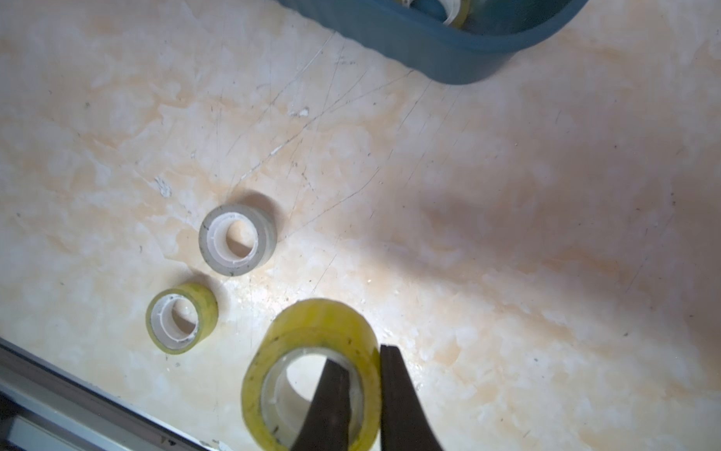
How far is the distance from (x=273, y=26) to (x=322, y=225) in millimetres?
141

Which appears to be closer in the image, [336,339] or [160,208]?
[336,339]

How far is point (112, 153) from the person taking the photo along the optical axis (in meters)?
0.198

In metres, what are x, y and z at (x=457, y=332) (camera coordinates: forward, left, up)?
(0.190, -0.069, -0.072)

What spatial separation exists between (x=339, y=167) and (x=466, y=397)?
18.0 cm

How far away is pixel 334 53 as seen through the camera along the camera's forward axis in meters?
0.188

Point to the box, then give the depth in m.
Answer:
(429, 51), 0.135 m

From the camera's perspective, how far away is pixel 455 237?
0.617ft

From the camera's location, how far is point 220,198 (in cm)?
19.5

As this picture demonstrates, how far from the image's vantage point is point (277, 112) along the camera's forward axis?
192mm

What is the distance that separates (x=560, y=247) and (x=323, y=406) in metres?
0.192

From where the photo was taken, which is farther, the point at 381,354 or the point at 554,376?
the point at 554,376

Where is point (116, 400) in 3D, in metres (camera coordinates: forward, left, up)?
(0.205, 0.191, -0.128)

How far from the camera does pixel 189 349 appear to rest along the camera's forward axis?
0.181m

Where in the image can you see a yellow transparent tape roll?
(309, 325)

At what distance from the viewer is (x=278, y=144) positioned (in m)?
0.192

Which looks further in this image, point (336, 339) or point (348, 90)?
point (348, 90)

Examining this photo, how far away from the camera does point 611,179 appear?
0.182 metres

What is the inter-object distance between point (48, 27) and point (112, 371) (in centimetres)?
25.3
